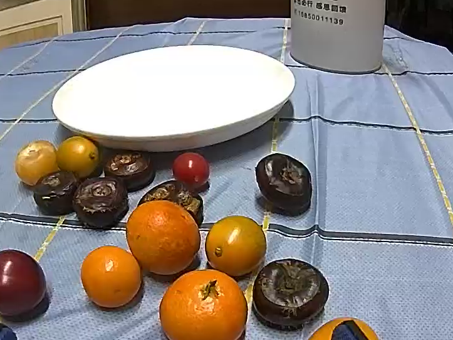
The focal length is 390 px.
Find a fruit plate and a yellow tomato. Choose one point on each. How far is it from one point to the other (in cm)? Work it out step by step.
Fruit plate: at (164, 99), depth ≈ 41.9 cm
Yellow tomato: at (237, 240), depth ≈ 21.7 cm
Gap in the image plane ≈ 15.3 cm
Depth gap = 41.9 − 21.7 = 20.2 cm
Distance = √(gap in the image plane² + depth gap²) = √(15.3² + 20.2²) = 25.3 cm
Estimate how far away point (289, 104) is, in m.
0.398
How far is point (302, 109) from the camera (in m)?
0.386
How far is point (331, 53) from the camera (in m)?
0.451
